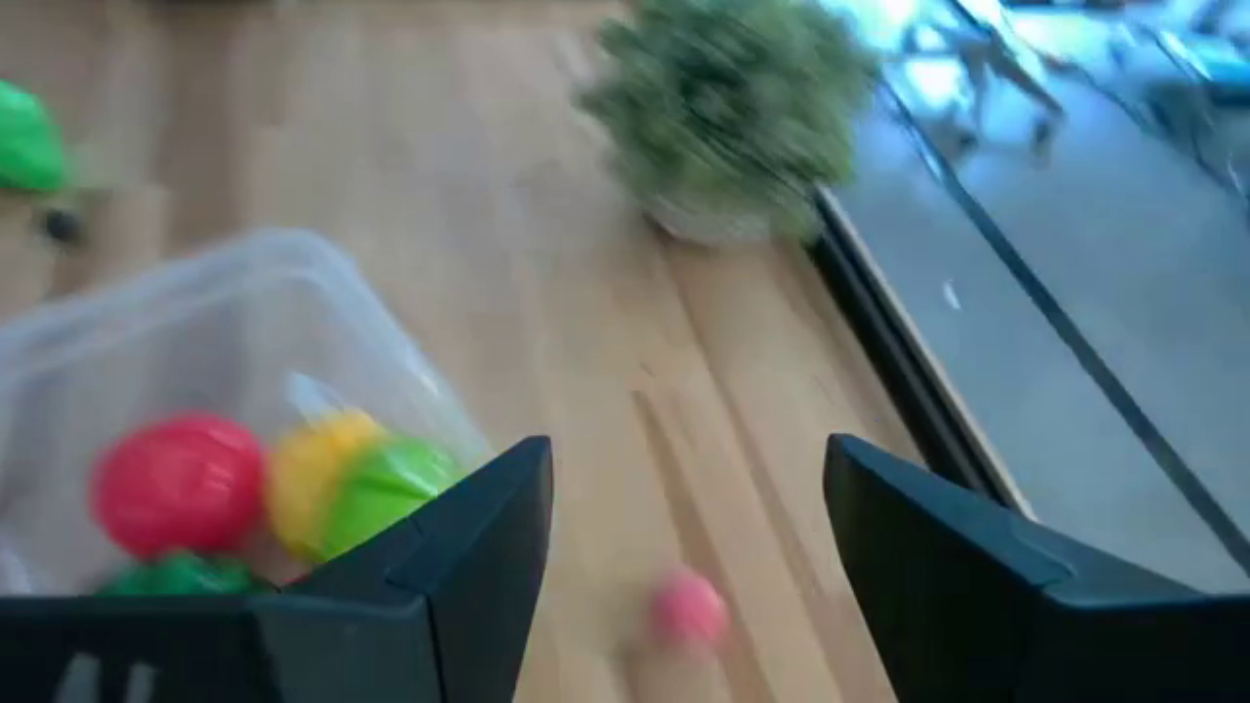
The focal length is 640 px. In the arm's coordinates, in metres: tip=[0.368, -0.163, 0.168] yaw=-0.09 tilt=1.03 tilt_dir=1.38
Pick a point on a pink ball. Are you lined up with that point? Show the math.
Pink ball: pixel (688, 606)
Where the gripper would land if it went straight down: (587, 675)
Offset right in the image ≈ 0.035 m
Offset up in the image ≈ 0.021 m
Image right, in the arm's axes = (cos(yaw), sin(yaw)) = (cos(-0.09), sin(-0.09)) = (0.996, -0.090)
Image up, in the arm's axes = (-sin(yaw), cos(yaw)) = (0.090, 0.996)
Move = offset right * image right + offset up * image up = 0.035 * (0.996, -0.090) + 0.021 * (0.090, 0.996) = (0.037, 0.018) m
Target = tip + move = (0.368, -0.163) + (0.037, 0.018) = (0.405, -0.145) m
Length of the move = sqrt(0.037^2 + 0.018^2) = 0.041 m
Lined up (within 0.02 m)? 0.041 >= 0.02, so no
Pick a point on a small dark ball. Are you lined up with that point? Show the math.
Small dark ball: pixel (63, 225)
Where the gripper would land if it went straight down: (587, 675)
Offset right in the image ≈ -0.277 m
Offset up in the image ≈ 0.191 m
Image right, in the arm's axes = (cos(yaw), sin(yaw)) = (cos(-0.09), sin(-0.09)) = (0.996, -0.090)
Image up, in the arm's axes = (-sin(yaw), cos(yaw)) = (0.090, 0.996)
Move = offset right * image right + offset up * image up = -0.277 * (0.996, -0.090) + 0.191 * (0.090, 0.996) = (-0.259, 0.215) m
Target = tip + move = (0.368, -0.163) + (-0.259, 0.215) = (0.109, 0.052) m
Length of the move = sqrt((-0.259)^2 + 0.215^2) = 0.337 m
Lined up (within 0.02 m)? 0.337 >= 0.02, so no
